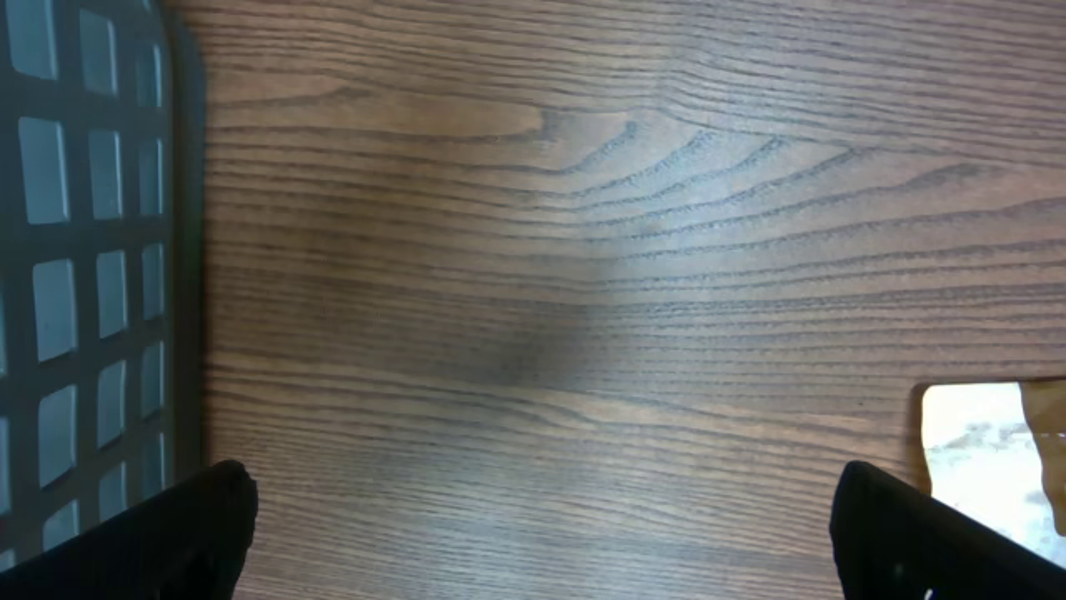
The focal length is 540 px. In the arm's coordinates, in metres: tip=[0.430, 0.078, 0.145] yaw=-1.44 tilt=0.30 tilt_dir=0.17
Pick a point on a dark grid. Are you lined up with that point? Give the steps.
Dark grid: at (57, 100)
Spot straight below the gripper: (537, 322)
Offset right in the image ≈ -0.124 m
Offset up in the image ≈ 0.077 m
Image right, in the arm's axes = (cos(yaw), sin(yaw)) = (cos(-1.44), sin(-1.44)) = (0.130, -0.991)
Image up, in the arm's axes = (-sin(yaw), cos(yaw)) = (0.991, 0.130)
Move = offset right · image right + offset up · image up = -0.124 · (0.130, -0.991) + 0.077 · (0.991, 0.130) = (0.060, 0.133) m
Goal = tip + move = (0.430, 0.078) + (0.060, 0.133) = (0.490, 0.211) m
Distance to move = √(0.060² + 0.133²) = 0.146 m
Lined up (within 0.02 m)? 0.146 ≥ 0.02, so no
